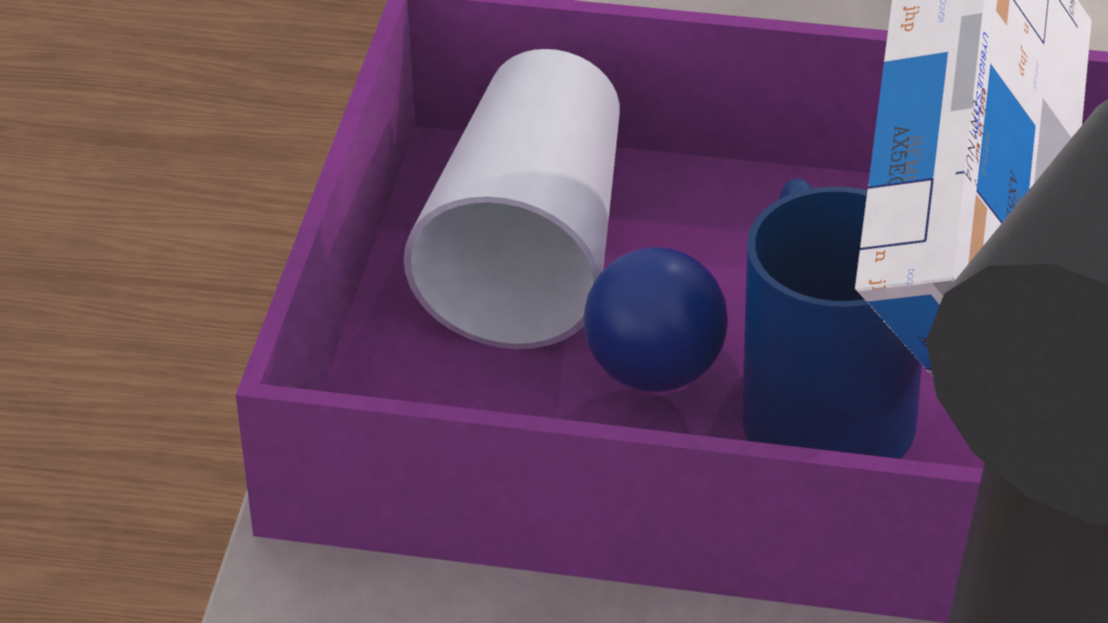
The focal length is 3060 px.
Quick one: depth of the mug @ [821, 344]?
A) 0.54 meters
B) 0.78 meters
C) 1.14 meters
C
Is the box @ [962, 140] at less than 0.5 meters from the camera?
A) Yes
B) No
B
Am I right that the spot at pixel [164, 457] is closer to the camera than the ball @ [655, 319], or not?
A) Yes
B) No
B
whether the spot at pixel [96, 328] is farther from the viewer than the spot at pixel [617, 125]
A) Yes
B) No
A
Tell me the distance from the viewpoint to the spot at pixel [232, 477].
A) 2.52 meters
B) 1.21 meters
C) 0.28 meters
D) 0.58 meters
A
